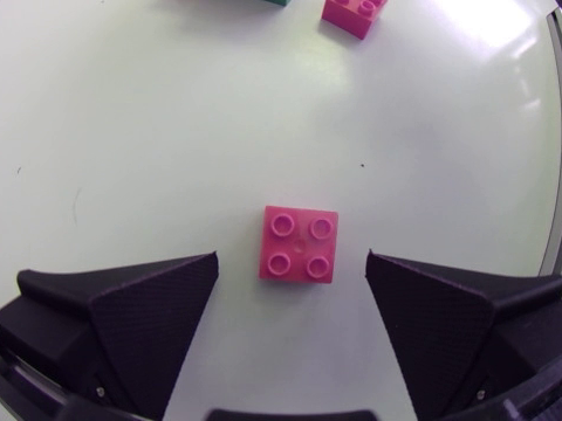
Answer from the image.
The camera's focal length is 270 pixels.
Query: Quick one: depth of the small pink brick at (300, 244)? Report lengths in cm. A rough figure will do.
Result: 11
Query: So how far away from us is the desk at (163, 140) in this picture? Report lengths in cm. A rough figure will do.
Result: 13
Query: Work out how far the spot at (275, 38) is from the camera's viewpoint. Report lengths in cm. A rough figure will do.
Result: 13
